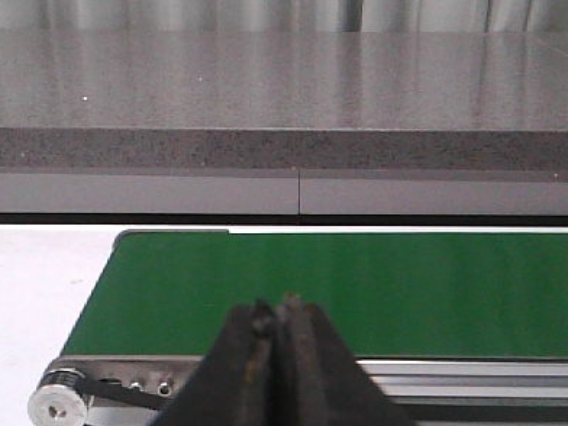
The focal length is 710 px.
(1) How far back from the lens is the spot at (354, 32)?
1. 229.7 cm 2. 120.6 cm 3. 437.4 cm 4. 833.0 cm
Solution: 2. 120.6 cm
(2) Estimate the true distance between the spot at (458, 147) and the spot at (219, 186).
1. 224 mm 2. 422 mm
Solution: 1. 224 mm
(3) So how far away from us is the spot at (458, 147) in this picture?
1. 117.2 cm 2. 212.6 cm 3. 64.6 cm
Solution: 3. 64.6 cm
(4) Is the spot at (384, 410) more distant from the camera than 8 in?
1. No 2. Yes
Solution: 1. No
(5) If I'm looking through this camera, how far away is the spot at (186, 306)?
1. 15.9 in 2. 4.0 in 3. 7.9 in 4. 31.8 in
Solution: 1. 15.9 in
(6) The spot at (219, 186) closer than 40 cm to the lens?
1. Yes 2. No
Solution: 2. No
